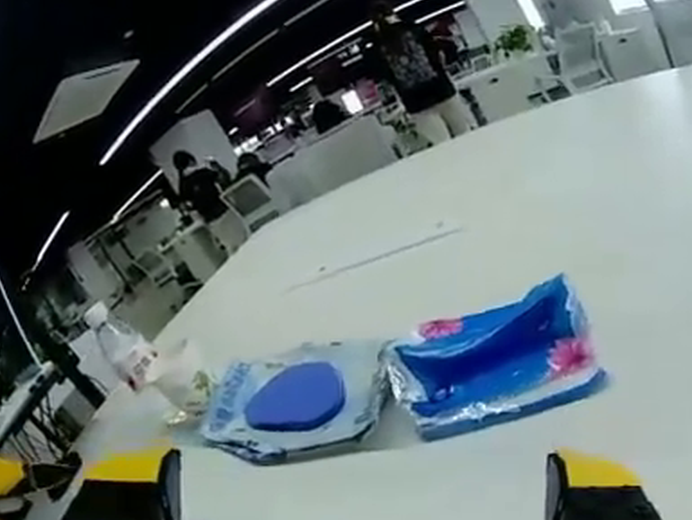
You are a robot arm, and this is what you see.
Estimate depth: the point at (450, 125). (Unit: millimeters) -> ~2626mm
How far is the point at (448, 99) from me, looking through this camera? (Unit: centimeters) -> ~250.2cm
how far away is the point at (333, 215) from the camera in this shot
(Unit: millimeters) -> ~883mm
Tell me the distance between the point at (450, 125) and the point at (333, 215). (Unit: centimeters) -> ~212.2cm
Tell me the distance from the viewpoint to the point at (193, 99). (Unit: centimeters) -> ~494.1cm
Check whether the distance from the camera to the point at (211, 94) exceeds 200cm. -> Yes
